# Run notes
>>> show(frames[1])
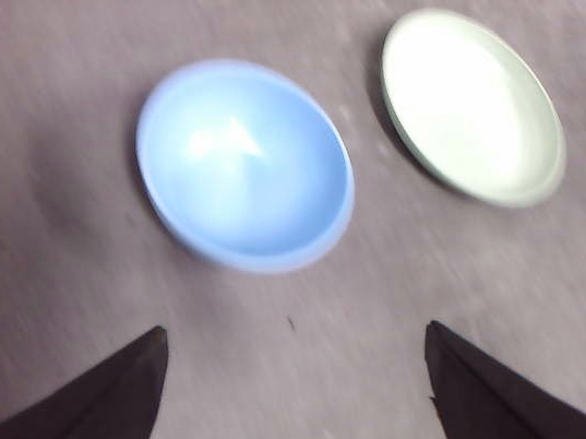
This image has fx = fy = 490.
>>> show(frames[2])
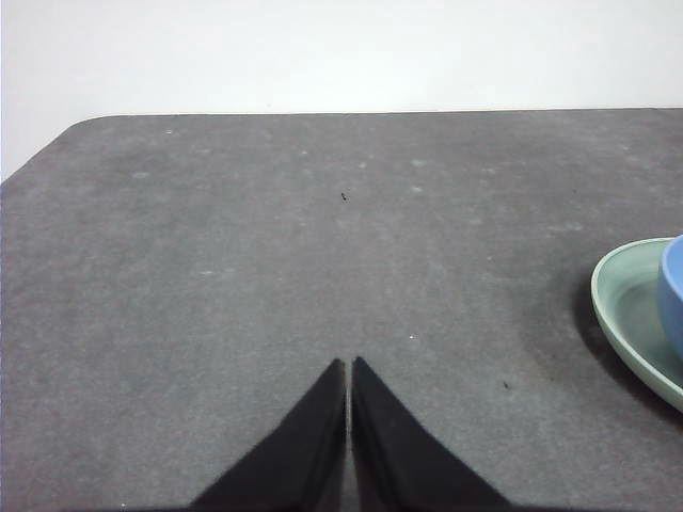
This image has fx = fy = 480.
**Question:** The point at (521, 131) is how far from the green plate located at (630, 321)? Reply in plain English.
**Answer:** Best guess: 0.388 m.

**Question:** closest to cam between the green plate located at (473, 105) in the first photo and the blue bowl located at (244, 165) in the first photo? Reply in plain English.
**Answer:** Going with the blue bowl.

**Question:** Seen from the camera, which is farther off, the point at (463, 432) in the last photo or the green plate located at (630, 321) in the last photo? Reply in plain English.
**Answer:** I'd go with the green plate located at (630, 321) in the last photo.

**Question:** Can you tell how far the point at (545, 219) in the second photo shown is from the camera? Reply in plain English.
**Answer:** Approximately 0.441 m.

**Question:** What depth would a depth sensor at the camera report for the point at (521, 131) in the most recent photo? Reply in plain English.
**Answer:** Roughly 0.642 m.

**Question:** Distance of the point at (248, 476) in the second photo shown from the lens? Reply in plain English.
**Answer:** 0.074 m or so.

